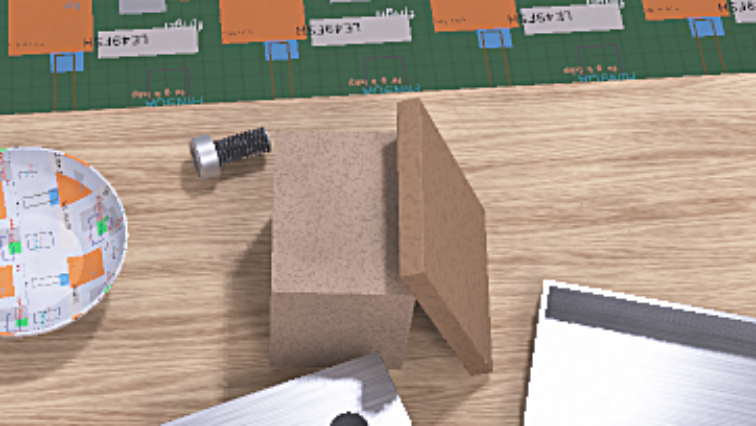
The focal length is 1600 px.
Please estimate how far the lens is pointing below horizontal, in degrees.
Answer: 59°.
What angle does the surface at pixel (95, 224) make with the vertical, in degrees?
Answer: 52°.
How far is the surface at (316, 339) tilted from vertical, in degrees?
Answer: 0°.
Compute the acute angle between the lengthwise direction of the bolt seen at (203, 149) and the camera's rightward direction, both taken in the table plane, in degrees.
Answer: 21°.
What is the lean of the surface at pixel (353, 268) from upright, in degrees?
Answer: 90°.
